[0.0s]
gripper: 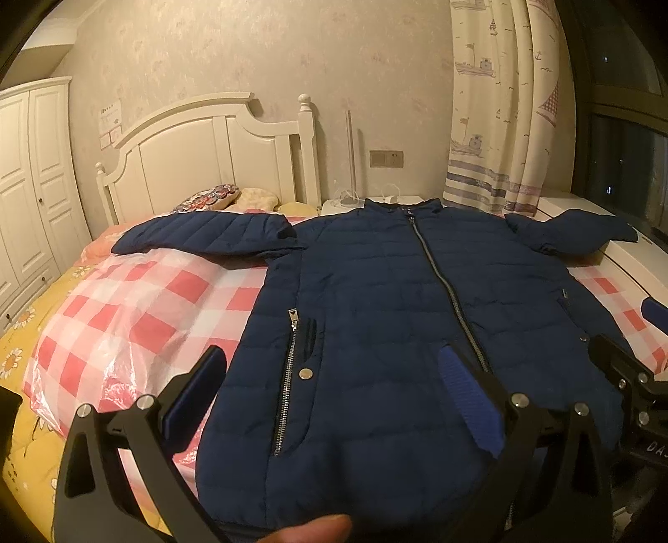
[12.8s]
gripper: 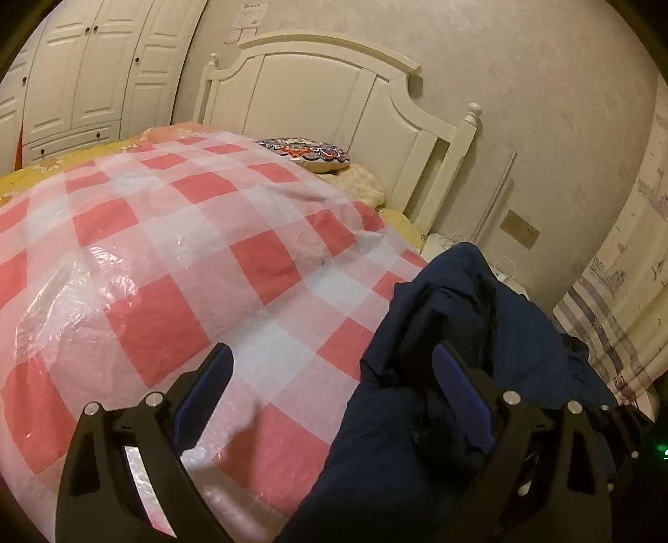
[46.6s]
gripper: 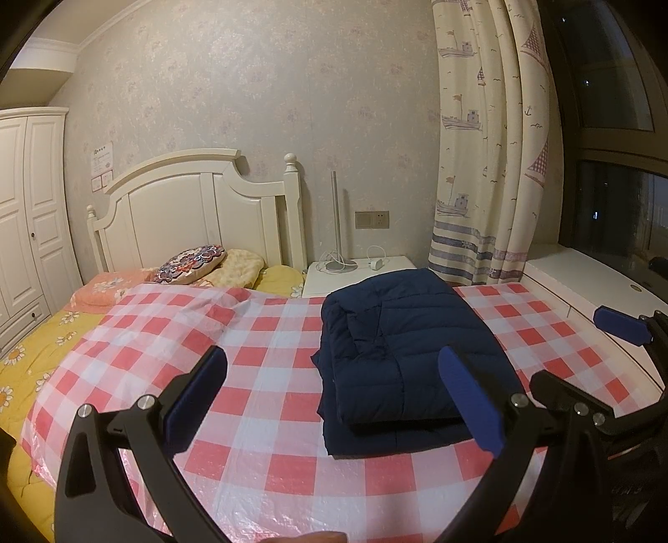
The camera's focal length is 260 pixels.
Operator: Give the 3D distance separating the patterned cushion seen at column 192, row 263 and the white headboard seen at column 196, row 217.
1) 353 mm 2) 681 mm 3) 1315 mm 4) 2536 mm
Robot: 1)
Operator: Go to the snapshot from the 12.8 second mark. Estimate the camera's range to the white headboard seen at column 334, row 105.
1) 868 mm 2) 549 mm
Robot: 1)
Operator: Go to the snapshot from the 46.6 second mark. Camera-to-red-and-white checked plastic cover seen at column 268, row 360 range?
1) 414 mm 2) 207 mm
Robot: 1)
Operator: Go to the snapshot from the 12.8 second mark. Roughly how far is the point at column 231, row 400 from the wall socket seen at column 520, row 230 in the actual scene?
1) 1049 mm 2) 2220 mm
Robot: 1)
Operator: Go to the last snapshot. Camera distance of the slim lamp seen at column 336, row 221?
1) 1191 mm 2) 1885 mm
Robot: 1)
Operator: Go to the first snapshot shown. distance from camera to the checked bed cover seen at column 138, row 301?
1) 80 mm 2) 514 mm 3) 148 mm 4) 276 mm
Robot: 4)
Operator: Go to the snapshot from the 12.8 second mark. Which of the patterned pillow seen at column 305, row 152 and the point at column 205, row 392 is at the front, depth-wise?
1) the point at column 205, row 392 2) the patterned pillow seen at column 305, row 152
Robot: 1)
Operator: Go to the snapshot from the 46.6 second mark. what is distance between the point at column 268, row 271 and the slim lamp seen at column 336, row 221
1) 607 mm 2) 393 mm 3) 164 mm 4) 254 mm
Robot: 2)
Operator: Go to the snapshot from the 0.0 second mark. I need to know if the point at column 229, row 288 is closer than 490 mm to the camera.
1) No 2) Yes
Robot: 2)
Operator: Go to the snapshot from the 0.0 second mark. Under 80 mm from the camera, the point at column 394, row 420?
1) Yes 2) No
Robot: 2)
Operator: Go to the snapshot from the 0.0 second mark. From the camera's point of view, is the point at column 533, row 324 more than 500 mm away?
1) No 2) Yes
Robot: 1)
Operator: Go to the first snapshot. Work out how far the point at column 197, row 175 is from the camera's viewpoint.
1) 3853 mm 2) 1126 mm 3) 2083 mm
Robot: 2)
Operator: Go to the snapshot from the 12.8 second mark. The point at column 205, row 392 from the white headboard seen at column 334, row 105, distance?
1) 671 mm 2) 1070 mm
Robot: 2)
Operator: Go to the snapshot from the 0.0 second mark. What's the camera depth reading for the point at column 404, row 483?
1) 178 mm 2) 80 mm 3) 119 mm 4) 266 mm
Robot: 3)
